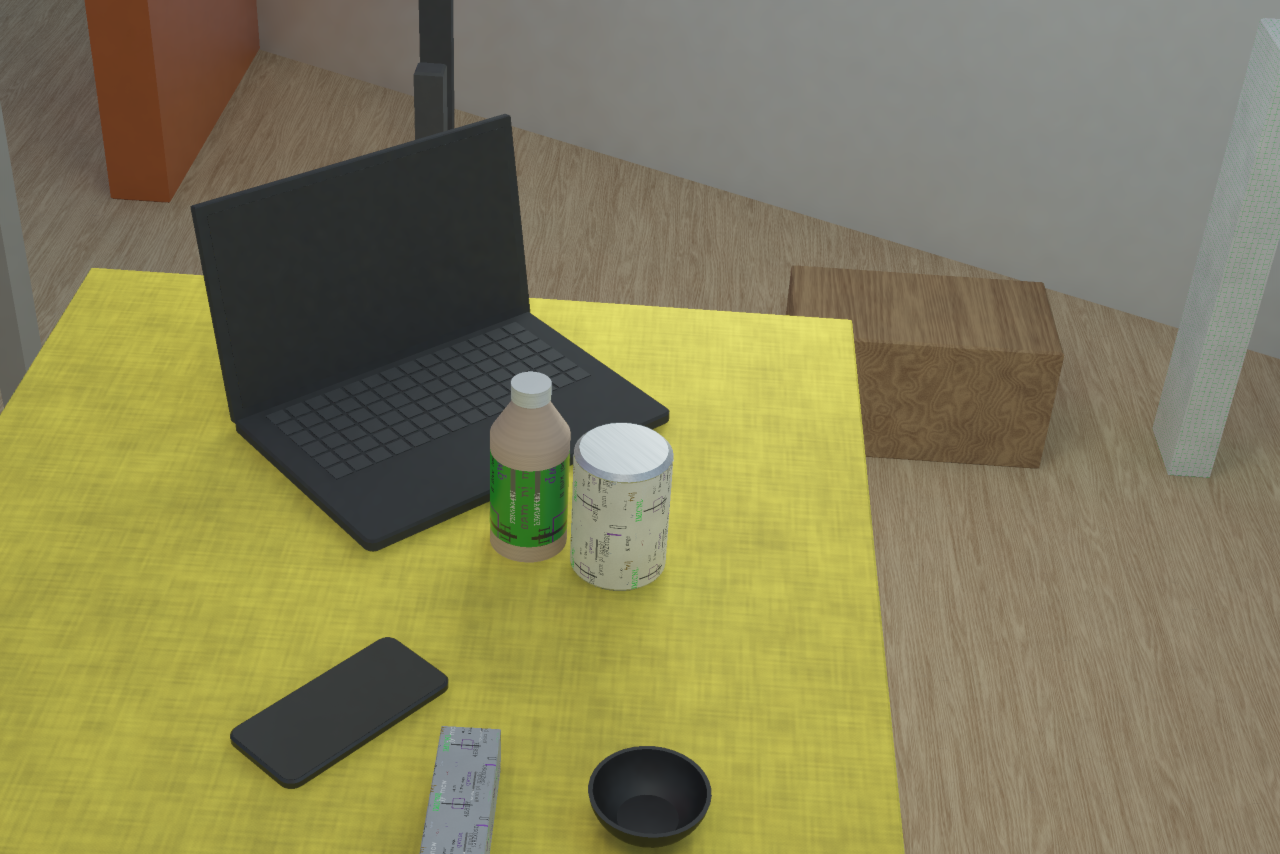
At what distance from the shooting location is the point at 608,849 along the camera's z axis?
112.7cm

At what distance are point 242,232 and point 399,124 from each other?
2710 millimetres

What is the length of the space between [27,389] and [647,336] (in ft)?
1.814

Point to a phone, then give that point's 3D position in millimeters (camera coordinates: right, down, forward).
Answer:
(338,712), at (-207, 196, 1204)

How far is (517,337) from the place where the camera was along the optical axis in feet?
5.269

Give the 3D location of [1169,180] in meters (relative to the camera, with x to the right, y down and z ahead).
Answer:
(1.008, -0.469, 3.348)

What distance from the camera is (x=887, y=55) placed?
3.522 m

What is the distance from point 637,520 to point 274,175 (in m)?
2.722

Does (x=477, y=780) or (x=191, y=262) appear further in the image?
(x=191, y=262)

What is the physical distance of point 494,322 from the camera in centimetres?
162.4

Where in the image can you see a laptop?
[390,329]

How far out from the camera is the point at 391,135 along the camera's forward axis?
4020mm

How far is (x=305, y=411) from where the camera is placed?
149.1 centimetres

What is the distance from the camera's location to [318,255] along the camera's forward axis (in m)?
1.478

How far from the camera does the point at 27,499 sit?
4.573ft

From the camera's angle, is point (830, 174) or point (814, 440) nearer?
point (814, 440)

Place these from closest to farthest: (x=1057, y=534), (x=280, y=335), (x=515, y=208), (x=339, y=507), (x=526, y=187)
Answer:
1. (x=339, y=507)
2. (x=280, y=335)
3. (x=515, y=208)
4. (x=1057, y=534)
5. (x=526, y=187)

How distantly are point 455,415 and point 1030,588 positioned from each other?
1.530 metres

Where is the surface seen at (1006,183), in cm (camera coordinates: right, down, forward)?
(73.4, -48.8, 352.4)
